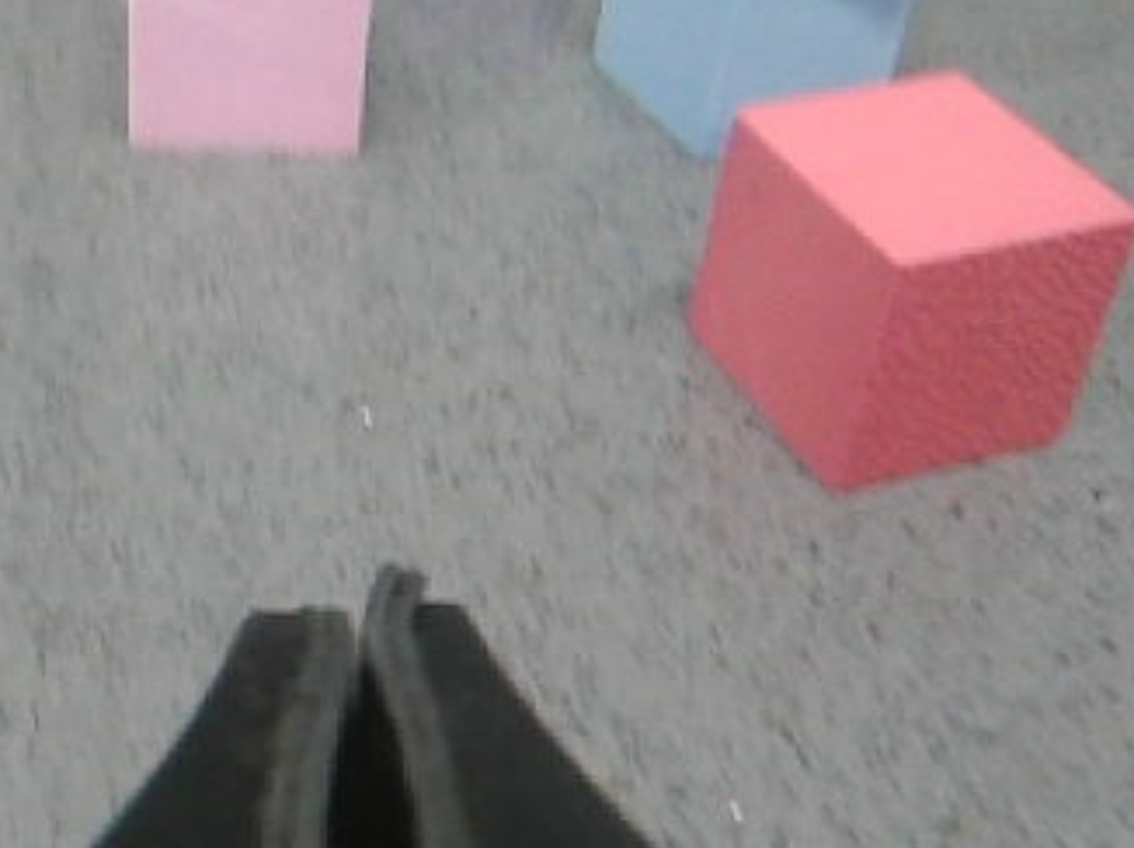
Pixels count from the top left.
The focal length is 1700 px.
[request] Would a 5 cm gap between the fingers be wide enough for the block located at (909, 279)? Yes or no?
[reply] no
[request] Tell me: right or left, which way does the block located at (909, 279) have to move to be centred across the width of the photo?
[reply] left
